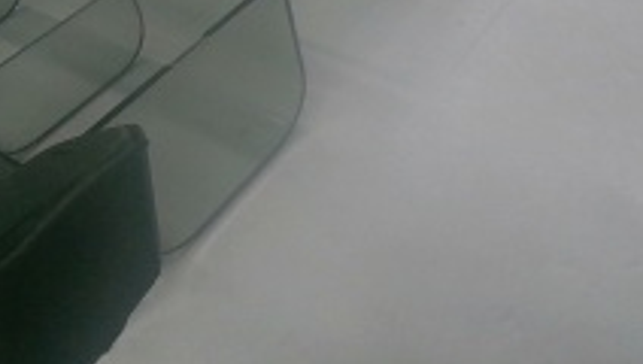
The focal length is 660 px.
In this image, the depth of the box at column 86, row 50 is roughly 21.2 centimetres.
The spot at column 286, row 59 is at a depth of 16.2 centimetres.
The estimated depth of the spot at column 489, row 37 from the camera is 18.8 centimetres.
Depth-wise, of the spot at column 623, row 198 and the spot at column 107, row 71, the nearer is the spot at column 623, row 198.
The distance from the box at column 86, row 50 to the spot at column 1, row 219 is 15.6 centimetres.
Relative to the camera, the spot at column 122, row 43 sits at a depth of 21.0 centimetres.
From where the picture was taken, the spot at column 1, row 219 is about 6.8 centimetres away.
From where the picture was taken, the spot at column 210, row 113 is about 14.8 centimetres away.
